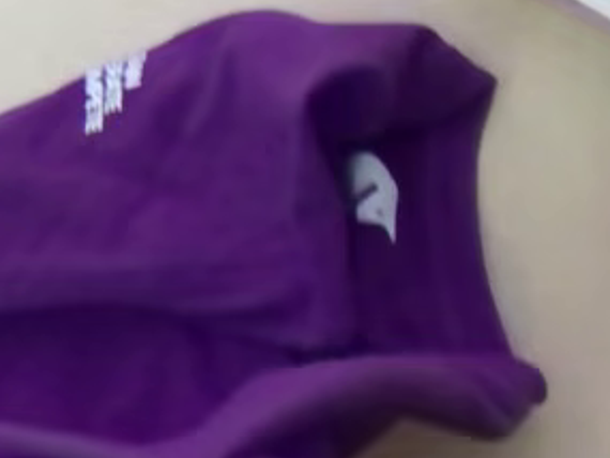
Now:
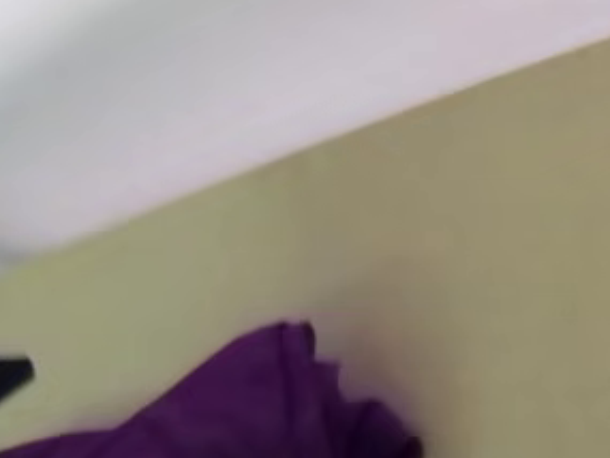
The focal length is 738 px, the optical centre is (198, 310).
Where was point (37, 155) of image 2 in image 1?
out of view
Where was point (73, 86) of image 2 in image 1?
out of view
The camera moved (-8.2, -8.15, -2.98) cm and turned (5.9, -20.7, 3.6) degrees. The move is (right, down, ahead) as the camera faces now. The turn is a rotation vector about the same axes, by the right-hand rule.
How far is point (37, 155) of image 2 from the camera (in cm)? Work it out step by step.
In image 1: out of view, so can't triangulate
Depth by eye ≈ 63.6 cm
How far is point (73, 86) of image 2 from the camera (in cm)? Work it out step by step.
In image 1: out of view, so can't triangulate
Depth by eye ≈ 55.0 cm
